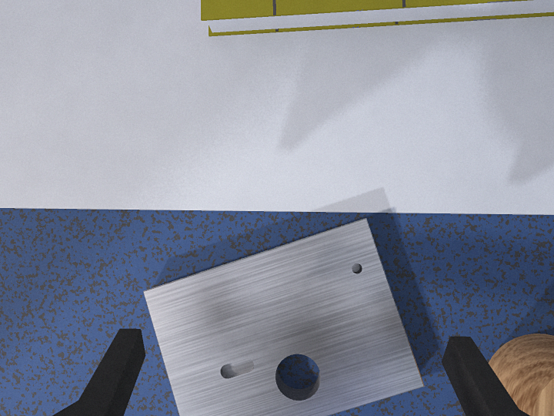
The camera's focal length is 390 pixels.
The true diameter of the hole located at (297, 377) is 2.1cm.
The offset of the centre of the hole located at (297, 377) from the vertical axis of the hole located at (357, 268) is 5.7cm.
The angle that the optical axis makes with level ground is 84 degrees.
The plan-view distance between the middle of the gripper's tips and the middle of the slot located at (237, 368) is 3.8cm.
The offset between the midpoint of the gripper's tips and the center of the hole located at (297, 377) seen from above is 2.8cm.
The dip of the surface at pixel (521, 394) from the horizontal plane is 90 degrees.
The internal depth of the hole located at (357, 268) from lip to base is 0.8cm.
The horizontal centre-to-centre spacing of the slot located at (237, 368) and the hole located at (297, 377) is 2.9cm.
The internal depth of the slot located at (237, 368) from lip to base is 0.4cm.
